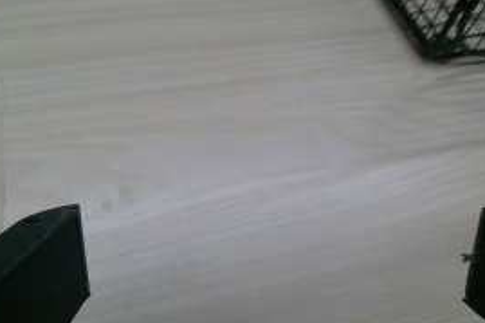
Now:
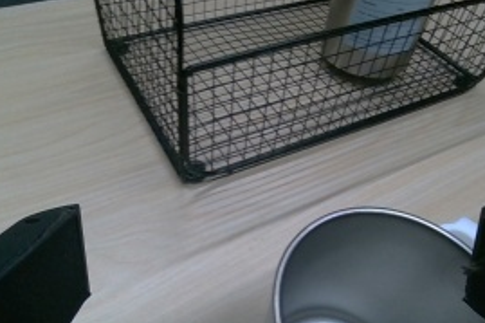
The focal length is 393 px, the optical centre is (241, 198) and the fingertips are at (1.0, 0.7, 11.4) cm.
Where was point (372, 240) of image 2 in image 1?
out of view
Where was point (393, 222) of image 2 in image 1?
out of view
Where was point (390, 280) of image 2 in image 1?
out of view
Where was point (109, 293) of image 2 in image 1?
[336, 173]
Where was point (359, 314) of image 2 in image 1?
out of view
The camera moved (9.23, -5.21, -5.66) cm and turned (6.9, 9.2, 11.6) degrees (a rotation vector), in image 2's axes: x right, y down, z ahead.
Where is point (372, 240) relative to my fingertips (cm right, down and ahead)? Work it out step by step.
Same point in image 1: out of view, so can't triangulate
Depth by eye ≈ 17.1 cm
Right of the camera = (x - centre x) · depth / focal length = (372 - 241) · 17.1 / 393 = 5.7 cm
Down from the camera = (y - centre y) · depth / focal length = (240 - 198) · 17.1 / 393 = 1.8 cm
From the fingertips = (right, down, depth) - fingertips = (5.7, 1.8, 17.1) - (1.0, 0.7, 11.4) = (4.7, 1.1, 5.7) cm
If I closed now, would that point be between the fingertips? no
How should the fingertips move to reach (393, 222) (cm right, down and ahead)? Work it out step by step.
Same point in image 1: out of view, so can't triangulate
Depth by eye ≈ 16.0 cm
Right of the camera = (x - centre x) · depth / focal length = (393 - 241) · 16.0 / 393 = 6.2 cm
Down from the camera = (y - centre y) · depth / focal length = (222 - 198) · 16.0 / 393 = 1.0 cm
From the fingertips = (right, down, depth) - fingertips = (6.2, 1.0, 16.0) - (1.0, 0.7, 11.4) = (5.2, 0.3, 4.6) cm
If I closed now, would that point be between the fingertips? no
